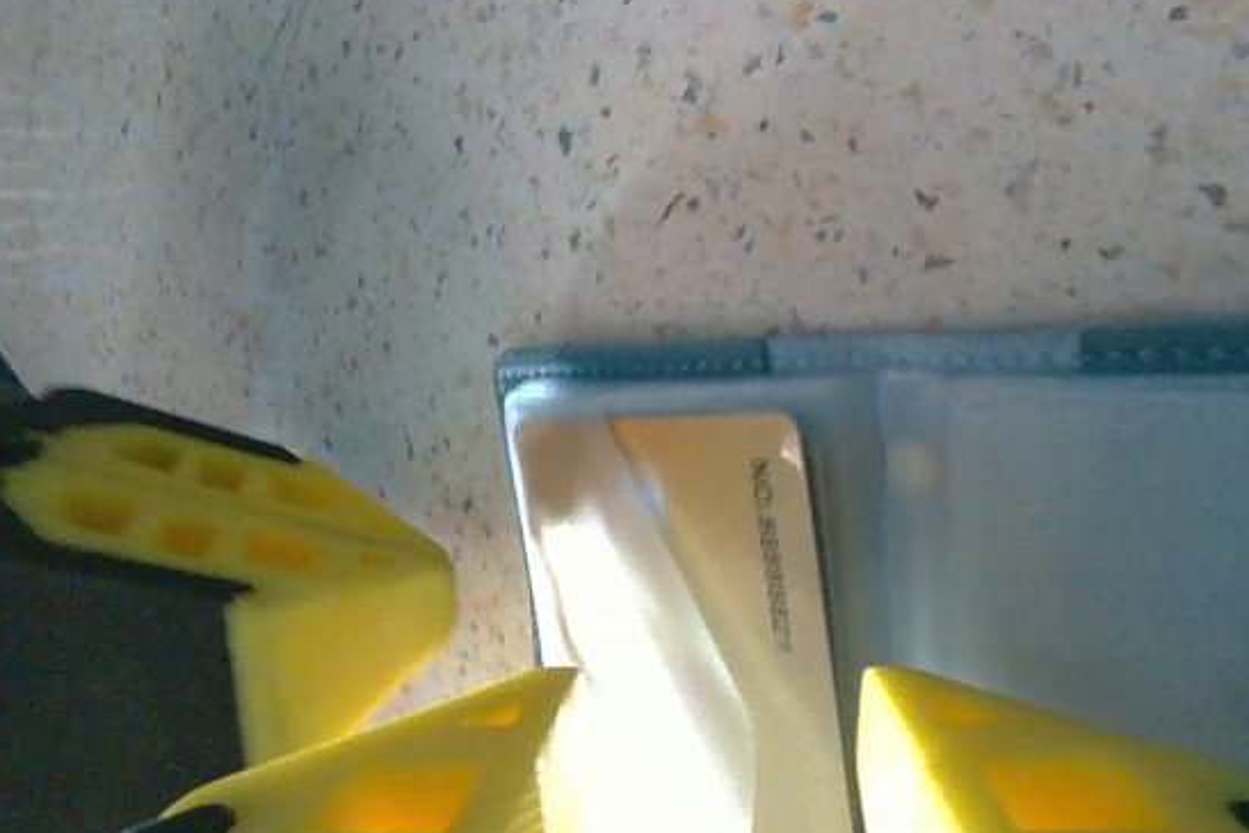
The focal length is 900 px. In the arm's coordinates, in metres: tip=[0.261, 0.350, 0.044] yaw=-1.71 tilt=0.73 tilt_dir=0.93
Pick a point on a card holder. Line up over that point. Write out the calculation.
Card holder: pixel (1161, 510)
Spot straight below the gripper: (854, 624)
Offset right in the picture ≈ 0.034 m
Offset up in the picture ≈ 0.020 m
Picture right, in the arm's axes = (cos(yaw), sin(yaw)) = (cos(-1.71), sin(-1.71)) = (-0.139, -0.990)
Picture up, in the arm's axes = (-sin(yaw), cos(yaw)) = (0.990, -0.139)
Move = offset right * picture right + offset up * picture up = 0.034 * (-0.139, -0.990) + 0.020 * (0.990, -0.139) = (0.015, -0.036) m
Goal = tip + move = (0.261, 0.350) + (0.015, -0.036) = (0.276, 0.314) m
Distance to move = sqrt(0.015^2 + (-0.036)^2) = 0.039 m
Lined up already (within 0.02 m)? 0.039 >= 0.02, so no
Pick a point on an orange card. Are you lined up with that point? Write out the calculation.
Orange card: pixel (713, 532)
Spot straight below the gripper: (854, 624)
Offset right in the picture ≈ -0.020 m
Offset up in the picture ≈ 0.010 m
Picture right, in the arm's axes = (cos(yaw), sin(yaw)) = (cos(-1.71), sin(-1.71)) = (-0.139, -0.990)
Picture up, in the arm's axes = (-sin(yaw), cos(yaw)) = (0.990, -0.139)
Move = offset right * picture right + offset up * picture up = -0.020 * (-0.139, -0.990) + 0.010 * (0.990, -0.139) = (0.013, 0.018) m
Goal = tip + move = (0.261, 0.350) + (0.013, 0.018) = (0.274, 0.368) m
Distance to move = sqrt(0.013^2 + 0.018^2) = 0.022 m
Lined up (within 0.02 m)? 0.022 >= 0.02, so no
